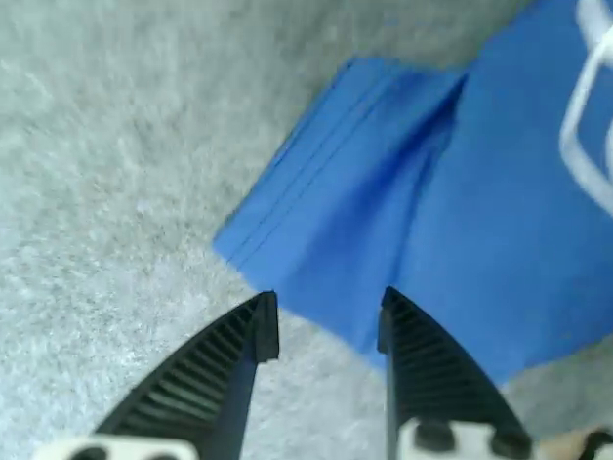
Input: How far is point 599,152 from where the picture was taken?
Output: Roughly 0.182 meters
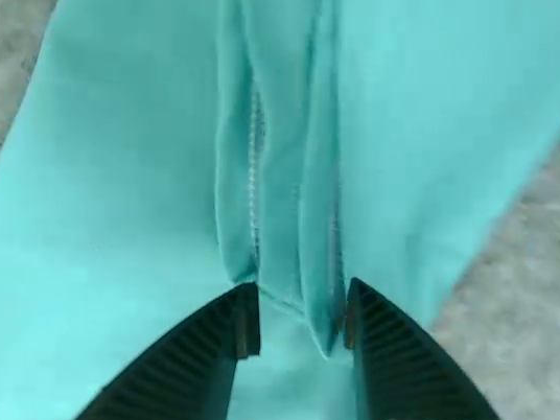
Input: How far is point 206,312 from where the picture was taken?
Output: Roughly 0.115 meters
